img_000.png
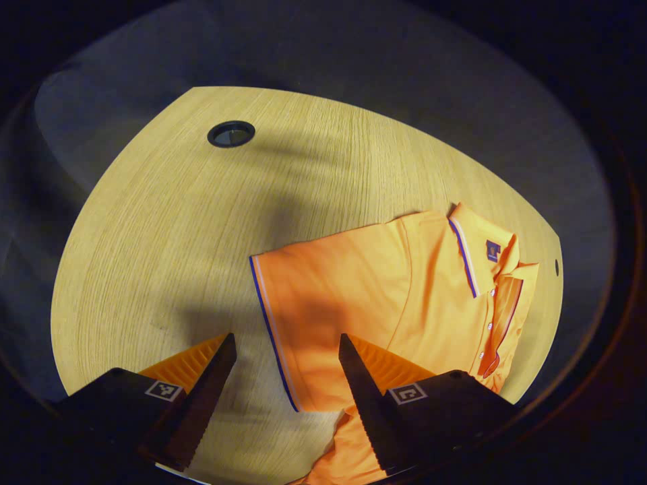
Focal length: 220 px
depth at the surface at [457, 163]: 27.4 centimetres
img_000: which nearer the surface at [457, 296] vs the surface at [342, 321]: The surface at [342, 321]
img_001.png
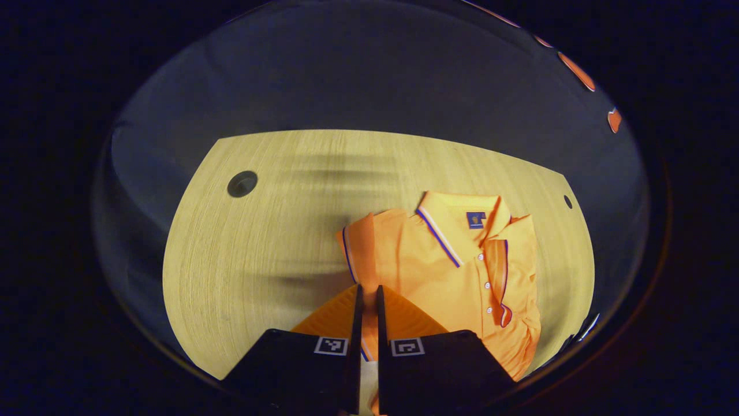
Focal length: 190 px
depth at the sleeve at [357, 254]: 16.0 centimetres
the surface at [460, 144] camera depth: 34.8 centimetres
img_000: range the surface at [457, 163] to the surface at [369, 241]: 24.7 centimetres
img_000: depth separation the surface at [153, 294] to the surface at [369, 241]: 5.9 centimetres
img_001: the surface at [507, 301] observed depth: 16.6 centimetres
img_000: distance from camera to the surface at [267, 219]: 16.7 centimetres
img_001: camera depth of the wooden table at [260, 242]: 19.9 centimetres
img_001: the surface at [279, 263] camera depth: 19.0 centimetres
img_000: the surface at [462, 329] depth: 17.0 centimetres
